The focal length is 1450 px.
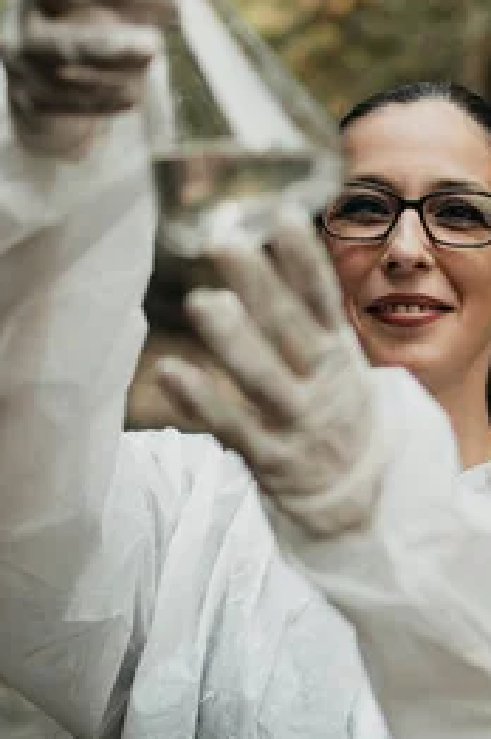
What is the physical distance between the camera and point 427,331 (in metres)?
1.72

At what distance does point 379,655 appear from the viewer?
1113mm

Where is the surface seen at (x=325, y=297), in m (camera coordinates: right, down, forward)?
(0.06, -0.05, 1.04)

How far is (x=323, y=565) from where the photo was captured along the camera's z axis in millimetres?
1092

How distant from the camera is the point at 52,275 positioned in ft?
4.02

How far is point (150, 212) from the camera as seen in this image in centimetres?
124

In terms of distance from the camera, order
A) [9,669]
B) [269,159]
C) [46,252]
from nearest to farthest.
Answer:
[269,159] < [46,252] < [9,669]

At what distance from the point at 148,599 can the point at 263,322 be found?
2.21ft

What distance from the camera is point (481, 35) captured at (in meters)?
17.7

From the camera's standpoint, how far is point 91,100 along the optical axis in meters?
1.07

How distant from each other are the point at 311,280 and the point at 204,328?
0.09 m

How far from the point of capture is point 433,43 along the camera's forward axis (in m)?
18.5

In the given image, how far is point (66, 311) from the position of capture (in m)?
1.25

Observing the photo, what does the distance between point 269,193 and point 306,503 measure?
23 centimetres

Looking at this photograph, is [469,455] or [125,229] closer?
[125,229]

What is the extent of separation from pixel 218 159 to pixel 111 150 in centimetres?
17

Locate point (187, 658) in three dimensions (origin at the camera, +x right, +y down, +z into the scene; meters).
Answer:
(-0.06, 0.32, 1.61)

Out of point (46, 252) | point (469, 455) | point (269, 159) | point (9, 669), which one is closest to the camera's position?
point (269, 159)

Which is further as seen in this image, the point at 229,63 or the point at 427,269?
the point at 427,269

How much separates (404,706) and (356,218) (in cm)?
76

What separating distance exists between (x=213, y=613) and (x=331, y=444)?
61cm

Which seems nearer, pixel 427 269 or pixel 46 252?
pixel 46 252

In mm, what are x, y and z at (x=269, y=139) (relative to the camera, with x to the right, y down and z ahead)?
(17, -160, 1020)
